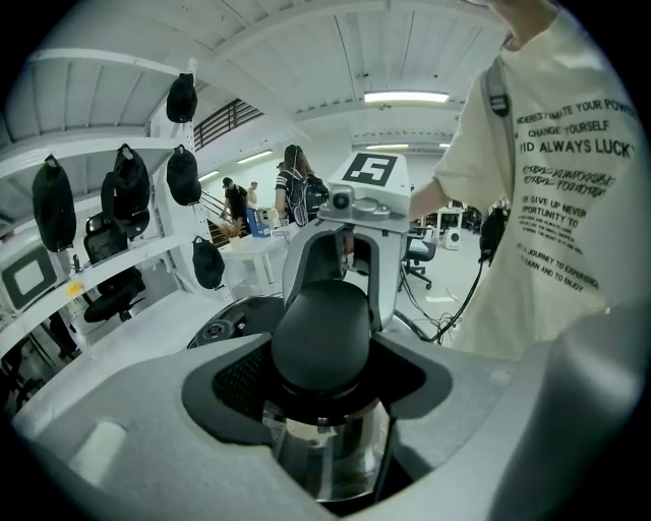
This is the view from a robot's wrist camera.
What is the depth value of the surface at <225, 164>?
(1) 6.0 metres (2) 4.2 metres
2
Measured from the camera, is the surface at <391, 134> farther than the surface at <383, 172>?
(1) No (2) Yes
2
Tell me: the surface at <392, 256> or the surface at <320, 161>, which is nearer the camera?
(1) the surface at <392, 256> (2) the surface at <320, 161>
1
Give me the range from the camera to the surface at <319, 330>.
(1) 0.2 metres (2) 0.1 metres
2
Please report the distance between the lens and the surface at <283, 236>.
(1) 2.7 metres (2) 0.9 metres (3) 1.5 metres (4) 4.8 metres
3
